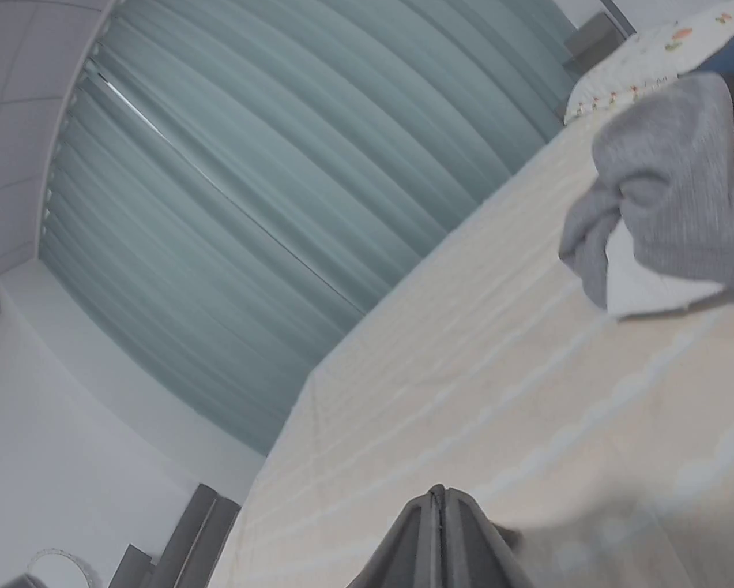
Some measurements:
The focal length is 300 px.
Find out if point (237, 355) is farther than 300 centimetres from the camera Nope.
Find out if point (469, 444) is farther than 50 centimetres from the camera Nope.
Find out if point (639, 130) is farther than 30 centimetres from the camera Nope.
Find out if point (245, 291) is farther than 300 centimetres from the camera Nope.
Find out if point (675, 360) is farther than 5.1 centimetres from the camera Yep.
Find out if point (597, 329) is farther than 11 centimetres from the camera Yep.
